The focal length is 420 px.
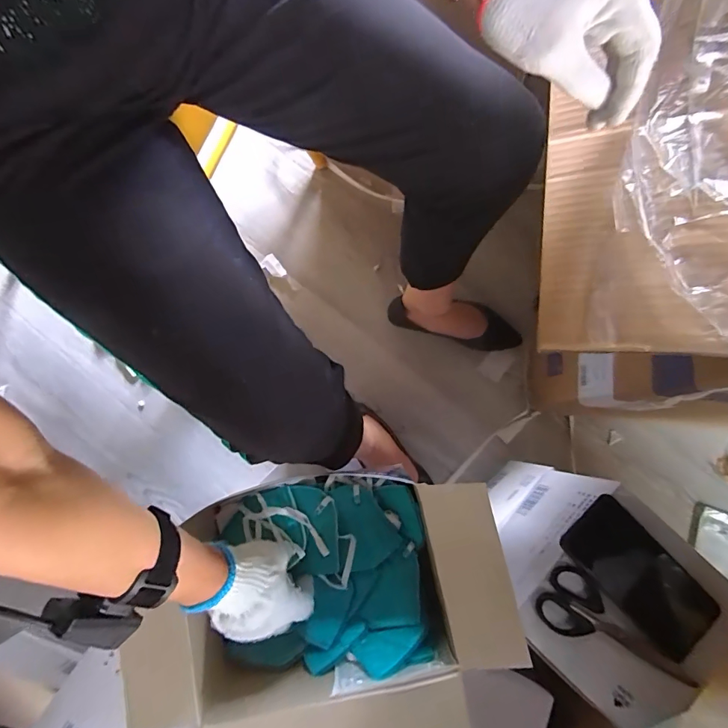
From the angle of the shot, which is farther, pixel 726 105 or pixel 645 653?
pixel 645 653

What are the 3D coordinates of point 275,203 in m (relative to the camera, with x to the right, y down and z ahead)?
(-0.189, -0.342, 0.900)

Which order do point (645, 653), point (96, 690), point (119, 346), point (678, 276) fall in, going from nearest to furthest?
point (678, 276), point (119, 346), point (645, 653), point (96, 690)

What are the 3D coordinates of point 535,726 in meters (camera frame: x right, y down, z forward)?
(0.239, 0.505, 0.588)

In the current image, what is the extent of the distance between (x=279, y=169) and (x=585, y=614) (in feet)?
3.03

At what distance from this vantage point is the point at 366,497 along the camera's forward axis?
21.58 inches

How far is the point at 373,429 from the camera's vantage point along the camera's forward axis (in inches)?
28.21

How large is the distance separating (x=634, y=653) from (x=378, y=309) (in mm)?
643

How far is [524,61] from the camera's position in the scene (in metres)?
0.29

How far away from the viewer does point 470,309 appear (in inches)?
30.71

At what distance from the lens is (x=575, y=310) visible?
336mm

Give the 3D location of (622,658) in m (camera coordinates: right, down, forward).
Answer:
(0.259, 0.294, 0.422)

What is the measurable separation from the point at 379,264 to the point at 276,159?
32.2cm

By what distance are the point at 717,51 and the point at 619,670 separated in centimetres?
55.7

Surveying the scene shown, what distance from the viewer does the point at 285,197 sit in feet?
2.96

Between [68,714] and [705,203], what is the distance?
0.82 meters

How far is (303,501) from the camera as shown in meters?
0.54

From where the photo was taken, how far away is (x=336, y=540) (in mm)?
529

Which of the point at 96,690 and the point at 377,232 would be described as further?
the point at 377,232

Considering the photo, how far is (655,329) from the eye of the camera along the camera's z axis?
0.31 m

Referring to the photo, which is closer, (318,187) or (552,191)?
(552,191)

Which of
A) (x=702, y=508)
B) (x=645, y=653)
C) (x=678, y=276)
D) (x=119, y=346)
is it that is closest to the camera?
(x=678, y=276)

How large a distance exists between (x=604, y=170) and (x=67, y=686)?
0.80m
